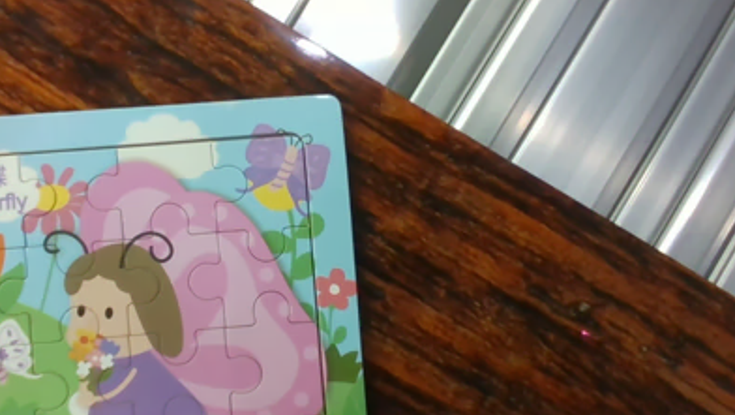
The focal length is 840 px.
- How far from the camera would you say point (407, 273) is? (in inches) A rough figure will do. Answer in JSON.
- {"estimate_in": 11}
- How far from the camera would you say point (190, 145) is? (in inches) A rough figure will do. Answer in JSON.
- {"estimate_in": 11}
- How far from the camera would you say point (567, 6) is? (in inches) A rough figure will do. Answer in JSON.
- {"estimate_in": 12}
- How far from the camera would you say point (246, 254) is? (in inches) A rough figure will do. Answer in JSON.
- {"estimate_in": 11}
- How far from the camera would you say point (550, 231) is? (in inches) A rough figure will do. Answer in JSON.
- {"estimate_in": 11}
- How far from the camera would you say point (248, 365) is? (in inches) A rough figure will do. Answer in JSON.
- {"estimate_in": 11}
